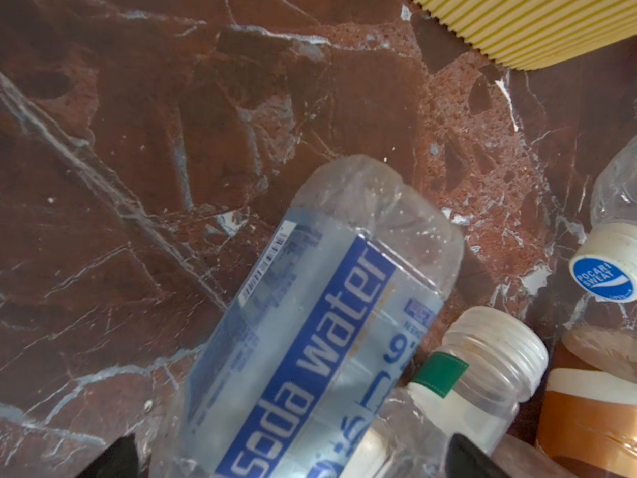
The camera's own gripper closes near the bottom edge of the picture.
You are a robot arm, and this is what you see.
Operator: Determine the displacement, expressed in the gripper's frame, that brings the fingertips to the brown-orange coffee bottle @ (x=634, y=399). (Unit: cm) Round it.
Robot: Move the gripper 15 cm right, 3 cm down and 4 cm forward.
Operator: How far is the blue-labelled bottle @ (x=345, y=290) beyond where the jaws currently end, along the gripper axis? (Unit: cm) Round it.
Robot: Still 2 cm.
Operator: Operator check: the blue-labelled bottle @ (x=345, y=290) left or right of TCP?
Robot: I'm going with right.
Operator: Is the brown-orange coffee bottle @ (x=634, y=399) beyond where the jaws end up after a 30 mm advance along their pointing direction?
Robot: yes
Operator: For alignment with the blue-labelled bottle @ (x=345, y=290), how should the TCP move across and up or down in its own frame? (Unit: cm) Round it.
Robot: The in-plane displacement from the gripper axis to the blue-labelled bottle @ (x=345, y=290) amounts to 2 cm right and 4 cm up.
